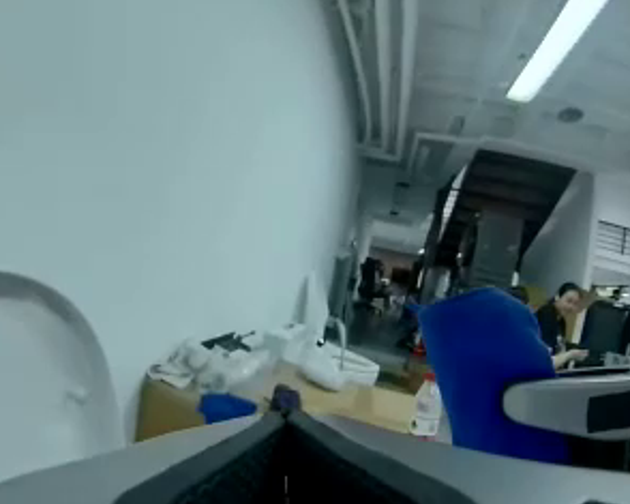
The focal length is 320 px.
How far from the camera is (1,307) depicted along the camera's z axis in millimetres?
262

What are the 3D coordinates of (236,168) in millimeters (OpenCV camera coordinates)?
(-259, -284, 1051)

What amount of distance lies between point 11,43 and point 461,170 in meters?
4.325

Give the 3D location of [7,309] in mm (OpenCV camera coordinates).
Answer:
(-346, 66, 270)

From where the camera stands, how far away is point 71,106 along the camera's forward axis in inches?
16.72

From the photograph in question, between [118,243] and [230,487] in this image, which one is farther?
[118,243]

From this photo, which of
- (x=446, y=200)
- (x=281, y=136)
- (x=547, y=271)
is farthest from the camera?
(x=446, y=200)

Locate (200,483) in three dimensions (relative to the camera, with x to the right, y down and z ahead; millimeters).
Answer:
(-25, 53, 61)

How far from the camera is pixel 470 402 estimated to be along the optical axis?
0.596 ft

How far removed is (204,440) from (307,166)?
1.815m

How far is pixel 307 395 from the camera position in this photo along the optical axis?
1007 millimetres

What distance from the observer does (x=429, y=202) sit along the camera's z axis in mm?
4591

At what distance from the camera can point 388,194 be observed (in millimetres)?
4593

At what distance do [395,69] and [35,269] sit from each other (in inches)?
94.22

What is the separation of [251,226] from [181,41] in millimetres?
738

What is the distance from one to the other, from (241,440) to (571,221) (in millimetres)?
4465

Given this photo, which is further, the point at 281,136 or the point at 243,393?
the point at 281,136

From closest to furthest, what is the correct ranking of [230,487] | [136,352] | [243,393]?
1. [230,487]
2. [136,352]
3. [243,393]

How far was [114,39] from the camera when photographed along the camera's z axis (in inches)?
18.26

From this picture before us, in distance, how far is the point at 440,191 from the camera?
4.459 meters

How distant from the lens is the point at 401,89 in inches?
91.17

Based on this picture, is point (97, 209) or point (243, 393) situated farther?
point (243, 393)

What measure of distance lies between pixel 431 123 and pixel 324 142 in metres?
1.647
